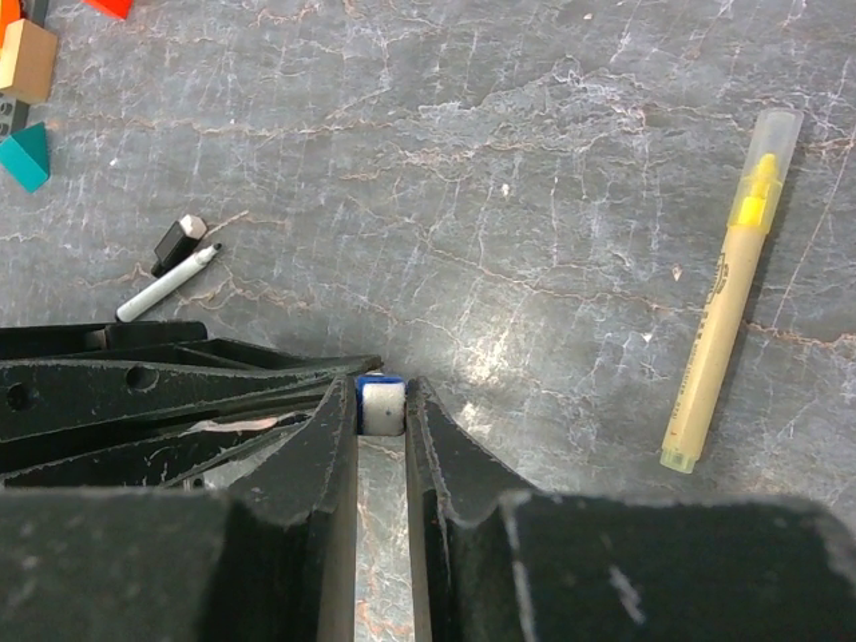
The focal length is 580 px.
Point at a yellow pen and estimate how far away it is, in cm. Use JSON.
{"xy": [716, 323], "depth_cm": 18.1}
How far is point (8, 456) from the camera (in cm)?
16.0
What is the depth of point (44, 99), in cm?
42.2
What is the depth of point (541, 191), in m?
0.226
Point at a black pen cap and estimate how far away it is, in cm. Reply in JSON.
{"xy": [177, 244], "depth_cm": 31.0}
